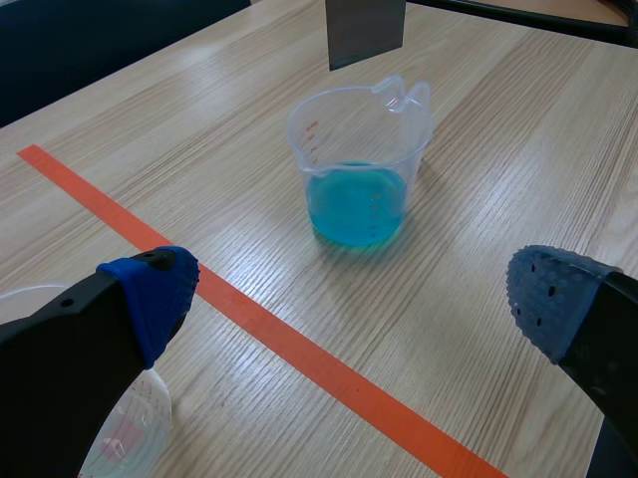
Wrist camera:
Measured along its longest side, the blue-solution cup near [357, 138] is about 109 millimetres.
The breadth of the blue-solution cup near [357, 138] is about 76 millimetres.
